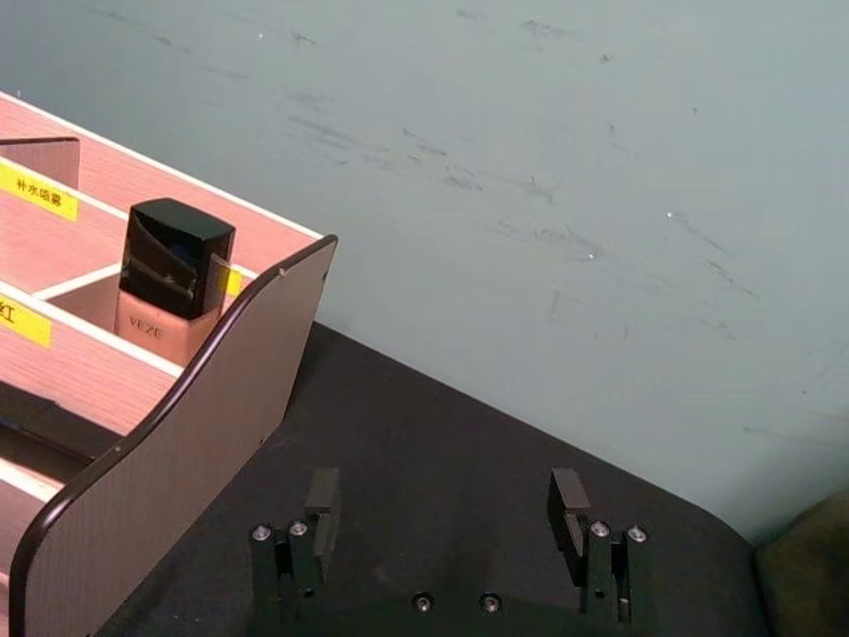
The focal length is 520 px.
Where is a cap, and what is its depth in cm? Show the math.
Position in the image: (175, 266)
Edges: (168, 311), (184, 204)
Size in the image = √((184 − 168)² + (311 − 204)²) = 108 px
Actual size ≈ 4.8 cm
Depth = focal length × actual size / size in the image = 520 × 4.8 / 108 = 23.1 cm
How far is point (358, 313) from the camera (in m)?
0.489
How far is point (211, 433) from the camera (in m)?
0.236
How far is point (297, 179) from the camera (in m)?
0.459
